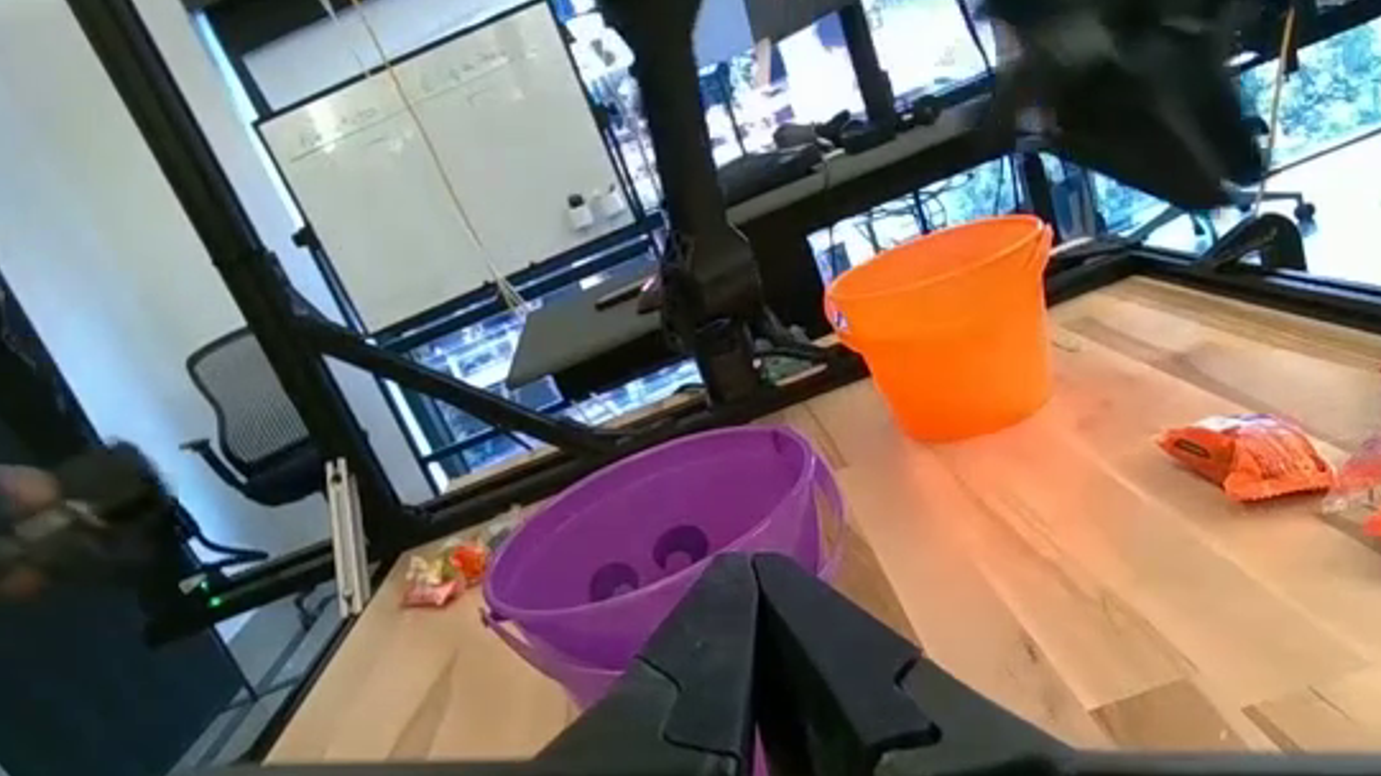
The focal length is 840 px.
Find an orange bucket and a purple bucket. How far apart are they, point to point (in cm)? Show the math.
Orange bucket: pixel (938, 312), depth ~ 51.6 cm
Purple bucket: pixel (603, 560), depth ~ 40.9 cm
Difference across the image ~ 24.0 cm
Depth difference = 51.6 - 40.9 = 10.7 cm
Straight-line distance = sqrt(difference across the image**2 + depth difference**2) = sqrt(24.0**2 + 10.7**2) = 26.3 cm
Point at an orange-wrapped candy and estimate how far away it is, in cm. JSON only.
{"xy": [1249, 453], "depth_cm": 38.6}
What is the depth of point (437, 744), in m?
0.460
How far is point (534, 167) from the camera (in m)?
3.317
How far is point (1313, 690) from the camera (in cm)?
28.2
